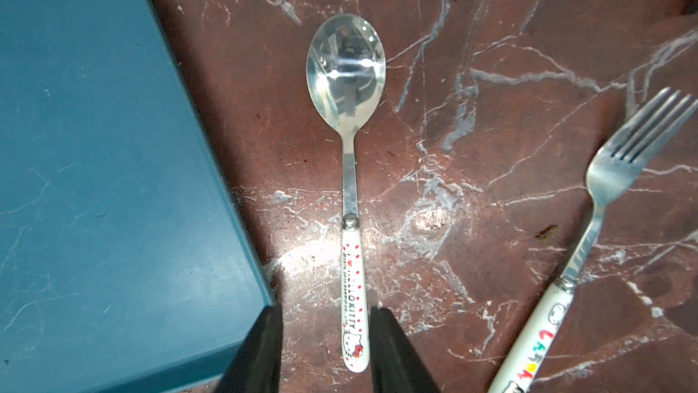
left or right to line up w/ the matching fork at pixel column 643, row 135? right
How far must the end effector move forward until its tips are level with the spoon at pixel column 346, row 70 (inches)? approx. 2.5 in
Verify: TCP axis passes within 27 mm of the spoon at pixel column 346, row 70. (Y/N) N
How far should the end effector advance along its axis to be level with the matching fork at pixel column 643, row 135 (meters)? approx. 0.069 m
